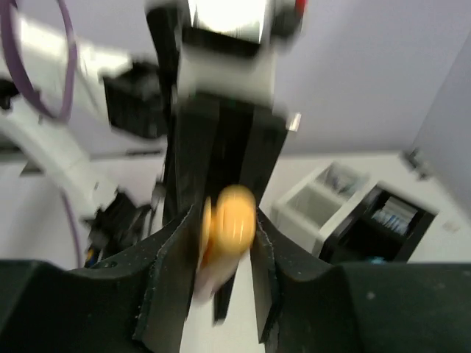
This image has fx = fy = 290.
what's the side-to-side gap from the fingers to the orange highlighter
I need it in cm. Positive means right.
0.4
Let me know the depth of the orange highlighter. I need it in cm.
9.0
